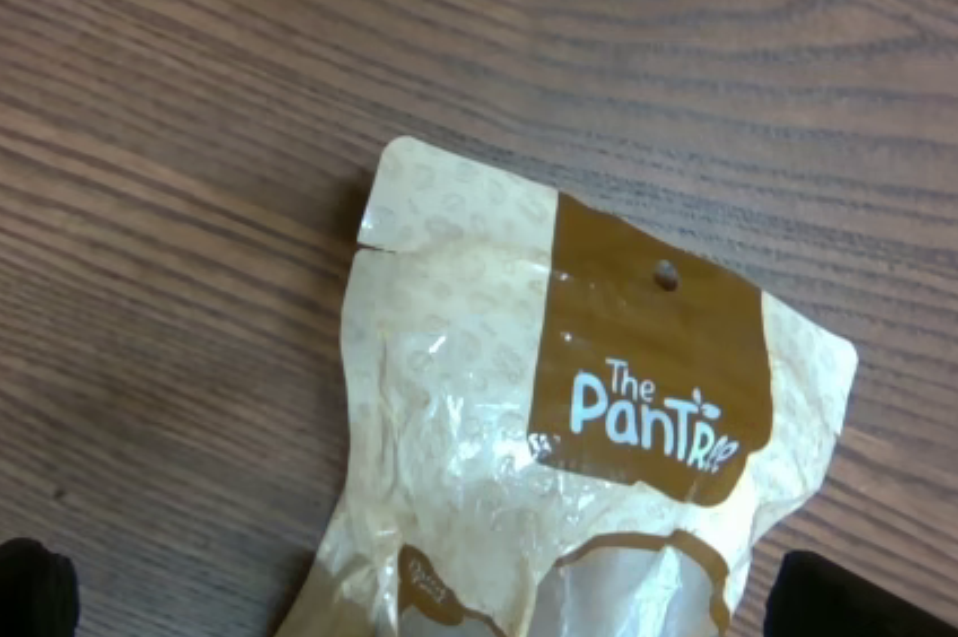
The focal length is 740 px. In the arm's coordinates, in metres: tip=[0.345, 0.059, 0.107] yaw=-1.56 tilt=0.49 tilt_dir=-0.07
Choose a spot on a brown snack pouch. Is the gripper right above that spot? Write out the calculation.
Brown snack pouch: pixel (599, 394)
Going straight down, the gripper lands at: (395, 489)
Offset right in the picture ~ 0.043 m
Offset up in the picture ~ 0.023 m
Picture right, in the arm's axes = (cos(yaw), sin(yaw)) = (cos(-1.56), sin(-1.56)) = (0.011, -1.000)
Picture up, in the arm's axes = (-sin(yaw), cos(yaw)) = (1.000, 0.011)
Move = offset right * picture right + offset up * picture up = 0.043 * (0.011, -1.000) + 0.023 * (1.000, 0.011) = (0.023, -0.043) m
New position = tip + move = (0.345, 0.059) + (0.023, -0.043) = (0.368, 0.016) m
Distance to move = sqrt(0.023**2 + (-0.043)**2) = 0.049 m
Lined up (within 0.02 m)? 0.049 >= 0.02, so no
